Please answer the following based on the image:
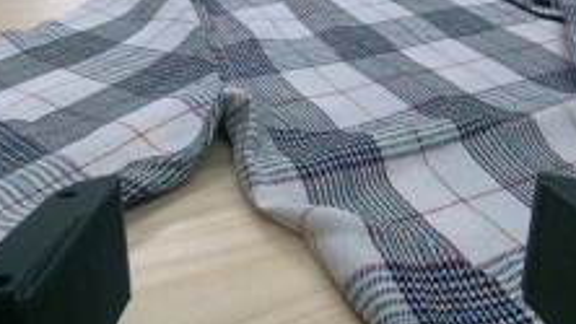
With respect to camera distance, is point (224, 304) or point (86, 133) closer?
point (224, 304)

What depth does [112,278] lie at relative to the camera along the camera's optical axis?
0.092m

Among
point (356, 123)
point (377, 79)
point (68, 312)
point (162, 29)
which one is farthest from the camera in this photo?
point (162, 29)

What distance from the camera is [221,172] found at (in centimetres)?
22.1

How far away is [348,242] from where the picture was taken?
173 millimetres

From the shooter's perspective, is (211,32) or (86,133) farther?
(211,32)

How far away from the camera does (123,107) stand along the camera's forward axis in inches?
10.13

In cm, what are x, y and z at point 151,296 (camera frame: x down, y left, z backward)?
(4.1, 4.1, -16.9)

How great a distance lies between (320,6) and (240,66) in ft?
0.347

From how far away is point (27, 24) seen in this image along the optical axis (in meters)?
0.352

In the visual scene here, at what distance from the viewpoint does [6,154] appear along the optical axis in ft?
0.726

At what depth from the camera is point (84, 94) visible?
10.53 inches

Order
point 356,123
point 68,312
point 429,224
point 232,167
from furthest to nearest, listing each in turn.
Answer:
point 356,123 → point 232,167 → point 429,224 → point 68,312

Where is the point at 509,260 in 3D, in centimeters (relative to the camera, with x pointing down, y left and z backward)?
(3.1, -7.1, -17.9)

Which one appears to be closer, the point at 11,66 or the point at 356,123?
the point at 356,123

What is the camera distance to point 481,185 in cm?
21.2

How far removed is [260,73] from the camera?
28.1 cm

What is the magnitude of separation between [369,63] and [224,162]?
0.359ft

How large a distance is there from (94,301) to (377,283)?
9.5cm

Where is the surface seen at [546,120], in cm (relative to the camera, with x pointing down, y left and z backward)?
(-1.8, -10.9, -23.9)

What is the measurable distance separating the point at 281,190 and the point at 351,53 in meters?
0.132

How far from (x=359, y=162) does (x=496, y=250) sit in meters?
0.058
